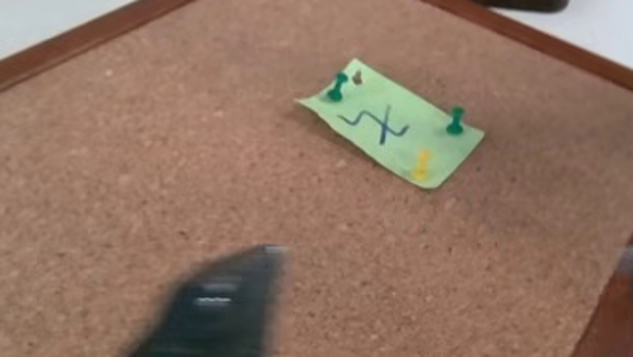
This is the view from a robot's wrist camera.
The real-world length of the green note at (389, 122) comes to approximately 7 centimetres.
